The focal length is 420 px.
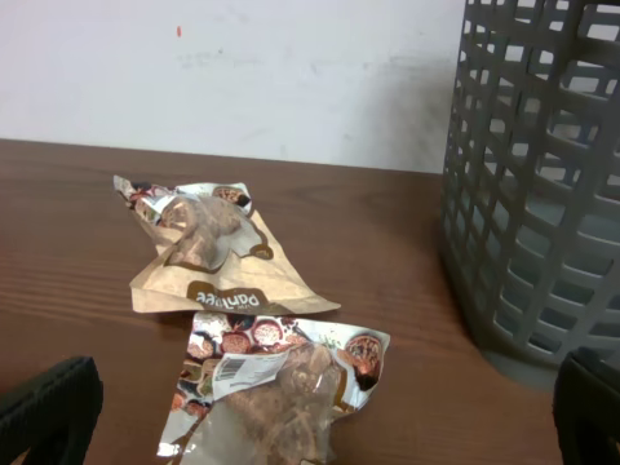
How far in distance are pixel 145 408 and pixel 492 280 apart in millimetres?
246

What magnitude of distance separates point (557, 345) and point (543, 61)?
17.2 centimetres

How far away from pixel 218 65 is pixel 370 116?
21.6 cm

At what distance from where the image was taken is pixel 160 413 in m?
0.263

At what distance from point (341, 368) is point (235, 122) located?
43.7 cm

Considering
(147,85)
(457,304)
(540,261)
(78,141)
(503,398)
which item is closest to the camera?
(540,261)

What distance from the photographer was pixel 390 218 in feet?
1.636

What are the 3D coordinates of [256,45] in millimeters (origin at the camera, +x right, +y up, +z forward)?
(-70, 242, 541)

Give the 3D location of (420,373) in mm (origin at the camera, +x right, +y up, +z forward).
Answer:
(80, -103, 307)

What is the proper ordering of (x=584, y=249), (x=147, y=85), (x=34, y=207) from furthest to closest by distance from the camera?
(x=147, y=85) → (x=34, y=207) → (x=584, y=249)

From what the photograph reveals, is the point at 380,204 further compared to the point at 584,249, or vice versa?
the point at 380,204

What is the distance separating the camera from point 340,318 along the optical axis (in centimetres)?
35.1

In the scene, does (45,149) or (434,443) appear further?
(45,149)

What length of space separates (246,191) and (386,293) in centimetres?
21.5

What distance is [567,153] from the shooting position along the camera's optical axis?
0.677ft

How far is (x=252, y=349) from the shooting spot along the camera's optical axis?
287 millimetres

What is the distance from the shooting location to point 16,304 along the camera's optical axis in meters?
0.334

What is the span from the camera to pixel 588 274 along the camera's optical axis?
0.751ft

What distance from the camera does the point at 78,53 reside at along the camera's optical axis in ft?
1.826

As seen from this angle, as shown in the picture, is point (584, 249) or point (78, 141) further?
point (78, 141)

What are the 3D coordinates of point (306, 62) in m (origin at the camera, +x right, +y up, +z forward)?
(-0.004, 0.223, 0.549)

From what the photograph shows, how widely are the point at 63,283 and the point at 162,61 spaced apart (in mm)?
338

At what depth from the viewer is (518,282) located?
0.263 m
